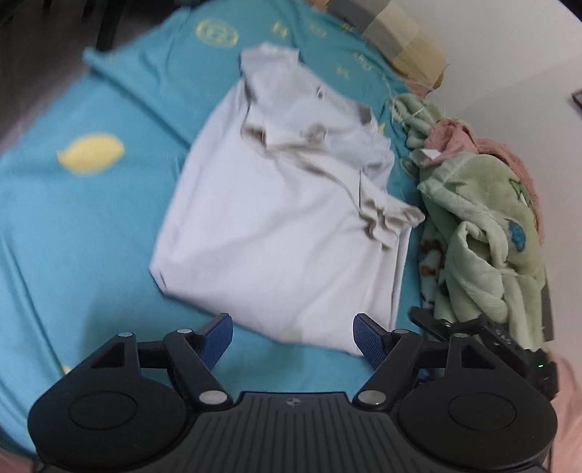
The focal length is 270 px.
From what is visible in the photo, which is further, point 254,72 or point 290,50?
point 290,50

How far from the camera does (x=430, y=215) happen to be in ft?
1.860

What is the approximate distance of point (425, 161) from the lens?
0.550 metres

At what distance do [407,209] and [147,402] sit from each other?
0.391 m

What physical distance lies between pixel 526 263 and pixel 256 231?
1.609 feet

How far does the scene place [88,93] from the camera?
189 mm

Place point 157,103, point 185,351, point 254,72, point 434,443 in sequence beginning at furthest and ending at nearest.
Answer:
point 254,72 > point 157,103 > point 185,351 > point 434,443

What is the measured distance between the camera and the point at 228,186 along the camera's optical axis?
23.6 centimetres

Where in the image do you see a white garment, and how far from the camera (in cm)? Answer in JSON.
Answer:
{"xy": [276, 218], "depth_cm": 27.0}

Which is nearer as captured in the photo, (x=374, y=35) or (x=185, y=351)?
(x=185, y=351)

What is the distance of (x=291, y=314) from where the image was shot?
10.05 inches

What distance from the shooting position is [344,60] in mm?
573

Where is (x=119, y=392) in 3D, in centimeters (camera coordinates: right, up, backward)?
(-4.5, -3.6, -5.4)

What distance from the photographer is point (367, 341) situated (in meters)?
0.124

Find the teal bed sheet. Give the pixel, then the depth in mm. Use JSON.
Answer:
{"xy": [91, 226], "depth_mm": 171}

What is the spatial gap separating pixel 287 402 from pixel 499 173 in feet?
2.012

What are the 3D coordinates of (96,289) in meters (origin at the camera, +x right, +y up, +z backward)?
(-0.147, -0.026, -0.164)

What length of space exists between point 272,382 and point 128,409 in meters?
0.201

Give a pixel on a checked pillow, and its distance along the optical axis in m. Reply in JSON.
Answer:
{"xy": [404, 39], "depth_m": 0.735}

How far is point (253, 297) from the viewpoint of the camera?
0.233 m
